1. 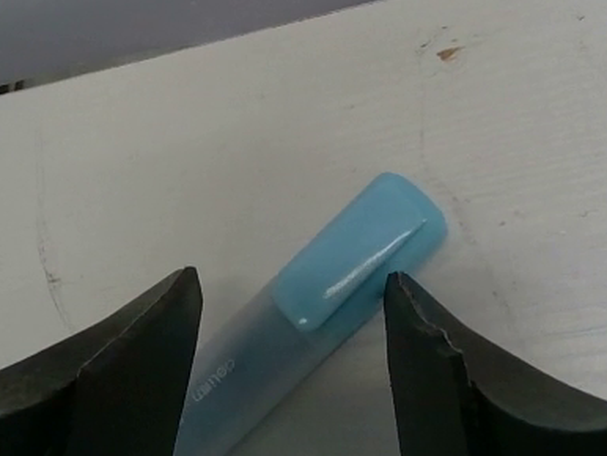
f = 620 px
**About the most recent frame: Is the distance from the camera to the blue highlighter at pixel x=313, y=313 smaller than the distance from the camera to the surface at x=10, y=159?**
yes

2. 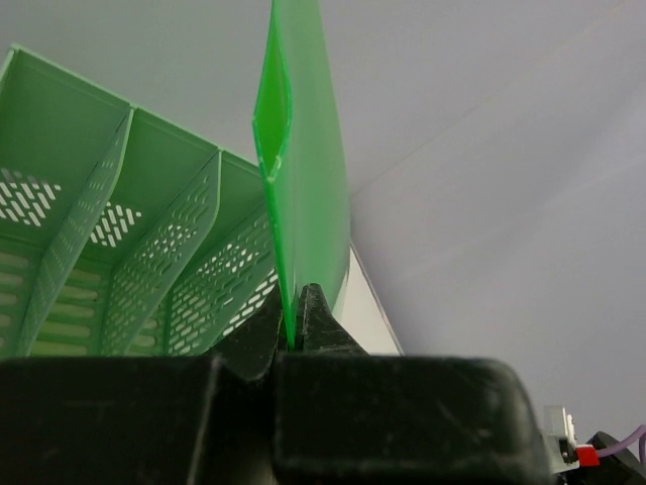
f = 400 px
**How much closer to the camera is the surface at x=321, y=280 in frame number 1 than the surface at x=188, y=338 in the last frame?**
334 mm

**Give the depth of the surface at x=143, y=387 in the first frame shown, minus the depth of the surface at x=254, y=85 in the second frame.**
-402 mm

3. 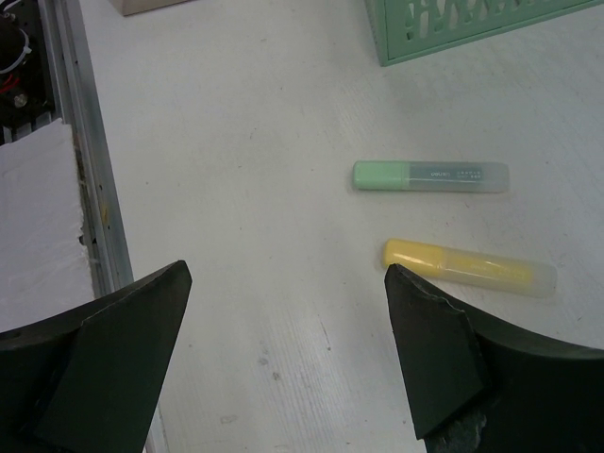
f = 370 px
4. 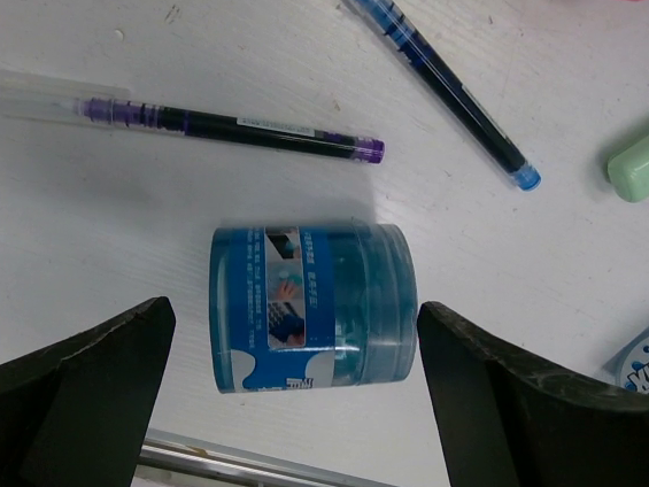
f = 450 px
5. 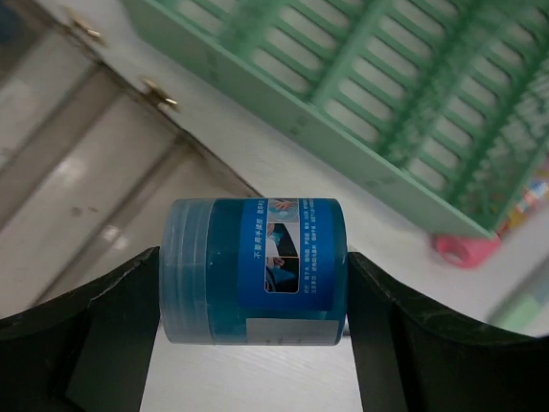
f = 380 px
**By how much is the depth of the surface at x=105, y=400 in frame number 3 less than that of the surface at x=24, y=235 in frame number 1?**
105 mm

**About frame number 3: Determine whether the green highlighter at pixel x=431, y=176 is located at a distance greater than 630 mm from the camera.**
no

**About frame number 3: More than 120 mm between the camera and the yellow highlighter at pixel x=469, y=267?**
yes

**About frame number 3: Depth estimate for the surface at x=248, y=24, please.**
399 mm

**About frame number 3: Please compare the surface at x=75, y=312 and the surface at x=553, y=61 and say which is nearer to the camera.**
the surface at x=75, y=312

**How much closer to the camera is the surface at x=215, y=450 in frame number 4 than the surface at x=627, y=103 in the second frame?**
406 mm

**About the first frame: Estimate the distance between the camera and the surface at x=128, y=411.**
94 mm

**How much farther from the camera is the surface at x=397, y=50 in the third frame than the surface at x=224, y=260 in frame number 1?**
151 mm

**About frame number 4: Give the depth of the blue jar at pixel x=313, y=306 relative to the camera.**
152 mm

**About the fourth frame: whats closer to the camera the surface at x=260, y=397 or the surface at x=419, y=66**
the surface at x=419, y=66

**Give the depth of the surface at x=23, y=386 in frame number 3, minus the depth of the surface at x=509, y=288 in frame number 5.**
-303 mm

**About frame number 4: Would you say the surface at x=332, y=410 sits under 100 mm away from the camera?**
no

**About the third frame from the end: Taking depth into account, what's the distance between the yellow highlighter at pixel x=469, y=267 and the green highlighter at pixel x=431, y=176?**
76 mm

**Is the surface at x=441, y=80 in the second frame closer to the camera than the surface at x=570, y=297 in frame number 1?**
no

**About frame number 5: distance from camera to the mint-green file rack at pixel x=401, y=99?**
355 mm

